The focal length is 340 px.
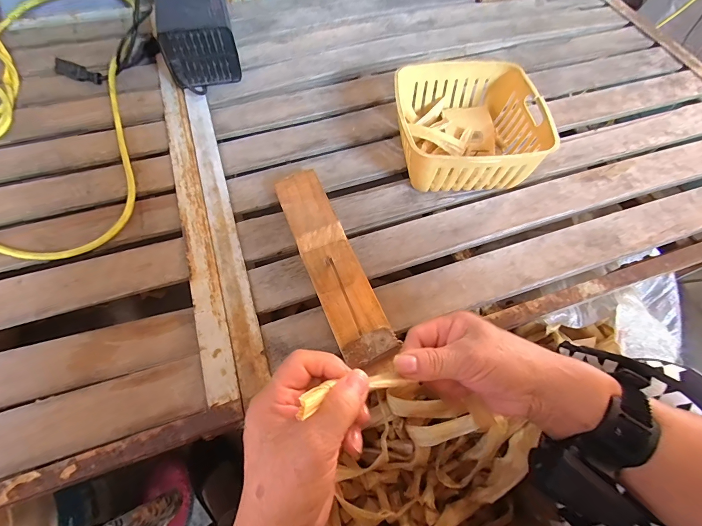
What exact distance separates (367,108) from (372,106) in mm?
14

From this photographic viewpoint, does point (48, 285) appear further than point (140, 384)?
Yes

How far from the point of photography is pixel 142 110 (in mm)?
538

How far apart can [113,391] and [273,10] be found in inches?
27.29

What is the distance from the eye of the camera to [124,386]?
35.7cm

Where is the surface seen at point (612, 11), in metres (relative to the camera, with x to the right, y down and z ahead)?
(0.520, -0.501, 0.685)

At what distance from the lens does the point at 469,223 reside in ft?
1.462

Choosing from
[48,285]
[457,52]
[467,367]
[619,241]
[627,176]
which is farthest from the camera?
[457,52]

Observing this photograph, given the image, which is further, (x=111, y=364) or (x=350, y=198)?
(x=350, y=198)

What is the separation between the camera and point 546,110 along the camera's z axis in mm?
429

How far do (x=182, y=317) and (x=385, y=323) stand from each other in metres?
0.242

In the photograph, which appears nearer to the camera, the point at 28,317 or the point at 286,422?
the point at 286,422

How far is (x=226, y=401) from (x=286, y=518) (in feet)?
0.616

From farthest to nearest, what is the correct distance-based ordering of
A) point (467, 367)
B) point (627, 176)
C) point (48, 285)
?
1. point (627, 176)
2. point (48, 285)
3. point (467, 367)

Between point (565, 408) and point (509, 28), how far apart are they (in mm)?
680

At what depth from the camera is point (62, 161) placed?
0.487m

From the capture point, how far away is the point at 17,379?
0.357 metres

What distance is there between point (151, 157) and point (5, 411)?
341mm

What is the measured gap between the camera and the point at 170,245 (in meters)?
0.431

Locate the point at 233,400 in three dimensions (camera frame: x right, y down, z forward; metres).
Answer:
(-0.122, 0.143, 0.357)

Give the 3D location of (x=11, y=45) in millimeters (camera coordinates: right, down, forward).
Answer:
(-581, -372, 587)

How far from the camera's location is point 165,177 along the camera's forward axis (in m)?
0.478

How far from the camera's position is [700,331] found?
0.840 metres
